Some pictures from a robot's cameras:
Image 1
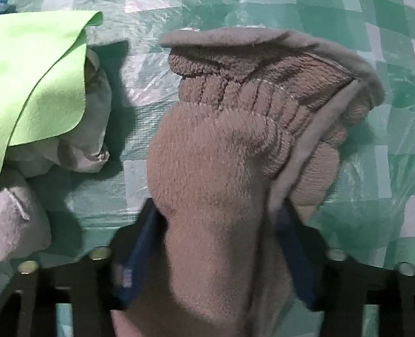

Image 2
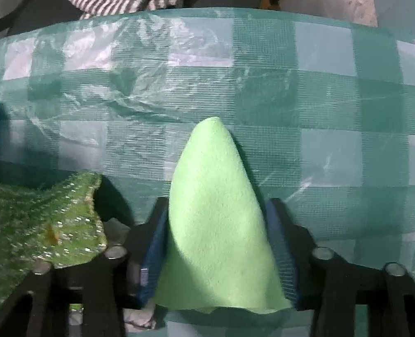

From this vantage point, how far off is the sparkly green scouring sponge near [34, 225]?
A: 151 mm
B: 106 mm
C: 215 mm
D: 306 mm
B: 106 mm
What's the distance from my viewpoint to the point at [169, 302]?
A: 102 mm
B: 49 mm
A: 102 mm
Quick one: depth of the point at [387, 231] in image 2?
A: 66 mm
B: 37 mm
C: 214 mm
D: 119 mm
D: 119 mm
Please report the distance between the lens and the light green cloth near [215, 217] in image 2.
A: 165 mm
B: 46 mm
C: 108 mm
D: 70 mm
C: 108 mm
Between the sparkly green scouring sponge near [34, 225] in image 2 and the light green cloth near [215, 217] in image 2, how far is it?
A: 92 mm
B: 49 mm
A: 92 mm
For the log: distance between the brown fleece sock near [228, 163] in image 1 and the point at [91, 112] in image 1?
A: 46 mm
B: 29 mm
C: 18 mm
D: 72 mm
D: 72 mm
